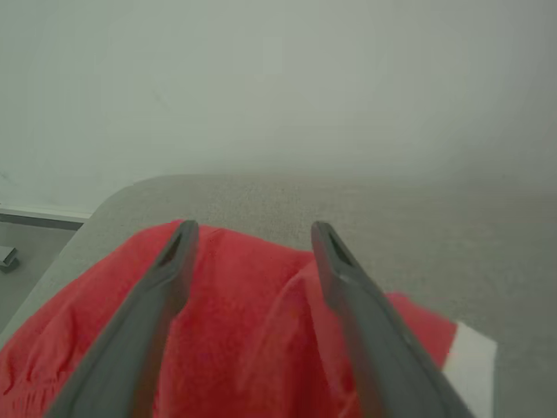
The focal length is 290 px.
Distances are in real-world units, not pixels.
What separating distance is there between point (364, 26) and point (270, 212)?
23.9 centimetres

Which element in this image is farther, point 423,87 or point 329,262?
point 423,87

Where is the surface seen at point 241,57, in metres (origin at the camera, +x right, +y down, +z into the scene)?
(-0.049, -0.199, 0.363)

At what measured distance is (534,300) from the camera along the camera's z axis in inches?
8.67

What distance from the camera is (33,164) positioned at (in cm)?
54.1

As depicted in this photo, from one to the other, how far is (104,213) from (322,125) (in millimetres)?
313

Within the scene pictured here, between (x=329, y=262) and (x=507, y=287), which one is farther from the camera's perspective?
(x=507, y=287)

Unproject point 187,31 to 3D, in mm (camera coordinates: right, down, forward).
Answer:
(-117, -232, 348)

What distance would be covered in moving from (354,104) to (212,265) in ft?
1.04

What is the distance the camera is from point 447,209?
1.006 feet

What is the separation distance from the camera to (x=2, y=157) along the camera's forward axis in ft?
1.77

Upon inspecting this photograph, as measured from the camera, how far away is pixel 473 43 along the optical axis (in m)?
0.33

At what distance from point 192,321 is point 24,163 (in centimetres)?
67.3

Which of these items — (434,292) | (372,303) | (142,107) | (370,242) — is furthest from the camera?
(142,107)

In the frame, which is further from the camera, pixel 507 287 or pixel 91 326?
pixel 507 287

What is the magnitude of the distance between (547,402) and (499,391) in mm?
26

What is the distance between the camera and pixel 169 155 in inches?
18.90

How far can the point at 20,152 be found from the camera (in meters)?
0.52

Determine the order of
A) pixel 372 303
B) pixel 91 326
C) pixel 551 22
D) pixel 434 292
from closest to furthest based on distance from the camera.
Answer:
pixel 372 303, pixel 91 326, pixel 434 292, pixel 551 22

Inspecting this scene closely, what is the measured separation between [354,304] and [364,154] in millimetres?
388

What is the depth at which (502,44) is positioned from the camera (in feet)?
1.07

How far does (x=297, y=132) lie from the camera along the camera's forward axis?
42.4cm

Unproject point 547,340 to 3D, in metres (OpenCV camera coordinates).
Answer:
(0.173, 0.085, 0.196)
